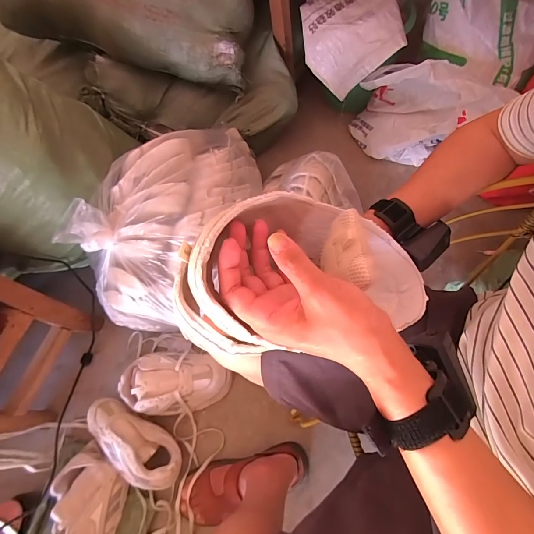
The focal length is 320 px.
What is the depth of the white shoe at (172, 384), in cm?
76.6
